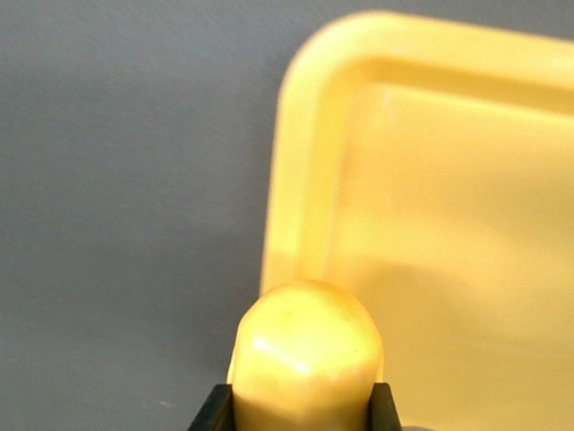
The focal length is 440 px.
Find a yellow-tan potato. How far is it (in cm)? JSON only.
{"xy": [305, 368], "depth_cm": 14.0}
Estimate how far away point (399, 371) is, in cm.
23.9
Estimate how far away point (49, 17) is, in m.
0.196
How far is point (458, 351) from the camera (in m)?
0.231
